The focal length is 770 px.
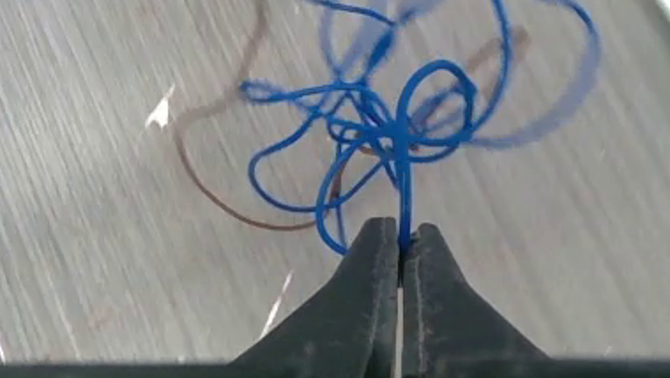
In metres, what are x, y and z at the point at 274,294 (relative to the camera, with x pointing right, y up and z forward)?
(-0.026, -0.048, 0.358)

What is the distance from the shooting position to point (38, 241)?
1.169 ft

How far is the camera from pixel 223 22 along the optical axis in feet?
1.235

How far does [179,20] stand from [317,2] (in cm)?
6.7

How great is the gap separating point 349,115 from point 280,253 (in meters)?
0.074

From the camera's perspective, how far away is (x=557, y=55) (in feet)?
1.262

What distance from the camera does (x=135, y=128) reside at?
36.6 centimetres

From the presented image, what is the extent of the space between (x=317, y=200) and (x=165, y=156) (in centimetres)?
7.3

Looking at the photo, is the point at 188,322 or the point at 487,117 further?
the point at 487,117

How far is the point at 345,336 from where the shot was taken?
0.290 feet

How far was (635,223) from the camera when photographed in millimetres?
373

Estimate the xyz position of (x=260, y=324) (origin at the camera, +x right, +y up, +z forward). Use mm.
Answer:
(-32, -61, 356)

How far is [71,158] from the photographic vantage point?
362mm

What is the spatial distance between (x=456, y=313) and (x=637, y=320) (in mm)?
307

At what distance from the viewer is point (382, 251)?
122mm

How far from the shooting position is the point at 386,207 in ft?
1.206

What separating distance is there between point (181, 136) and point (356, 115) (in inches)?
3.27

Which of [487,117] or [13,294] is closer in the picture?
[13,294]

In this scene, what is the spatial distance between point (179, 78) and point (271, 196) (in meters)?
0.072

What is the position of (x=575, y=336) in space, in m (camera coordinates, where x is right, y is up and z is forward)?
(0.116, -0.071, 0.363)
